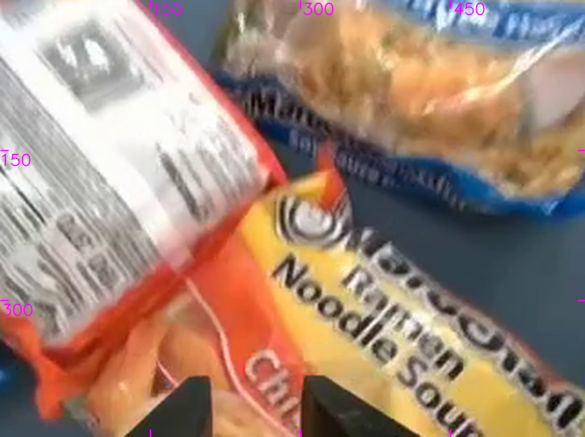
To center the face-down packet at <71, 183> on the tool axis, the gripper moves 2.1 in to the left and 1.0 in up.
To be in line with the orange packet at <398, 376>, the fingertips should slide 1.5 in to the right.
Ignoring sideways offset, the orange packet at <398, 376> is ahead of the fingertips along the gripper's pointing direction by 1.7 in.
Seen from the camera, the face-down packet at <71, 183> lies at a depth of 7.3 in.
